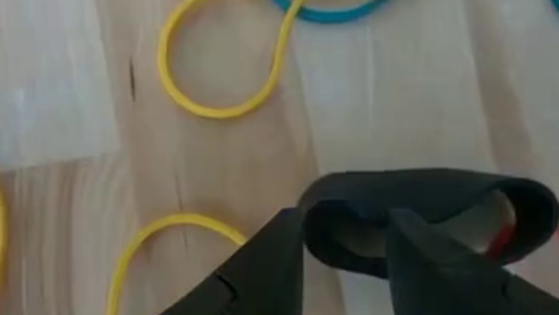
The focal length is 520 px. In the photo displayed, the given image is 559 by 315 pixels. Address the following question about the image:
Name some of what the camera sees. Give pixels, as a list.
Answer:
- black band (425, 208)

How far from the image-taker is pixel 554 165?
0.420 ft

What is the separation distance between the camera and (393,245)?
99mm

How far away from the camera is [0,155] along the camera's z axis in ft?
0.388

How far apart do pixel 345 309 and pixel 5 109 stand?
91 mm

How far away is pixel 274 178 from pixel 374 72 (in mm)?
35

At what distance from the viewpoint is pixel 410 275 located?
8.9cm

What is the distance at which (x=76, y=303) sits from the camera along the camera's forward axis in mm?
120

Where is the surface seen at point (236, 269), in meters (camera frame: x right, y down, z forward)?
(-0.006, 0.016, 0.077)

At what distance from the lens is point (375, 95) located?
4.88 inches

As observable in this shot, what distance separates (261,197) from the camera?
0.403ft

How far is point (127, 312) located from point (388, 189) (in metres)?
0.066

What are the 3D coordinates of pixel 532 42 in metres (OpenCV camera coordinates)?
(0.064, -0.029, 0.127)

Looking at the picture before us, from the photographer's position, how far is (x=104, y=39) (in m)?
0.119

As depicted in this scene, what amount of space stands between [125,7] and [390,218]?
0.076 metres
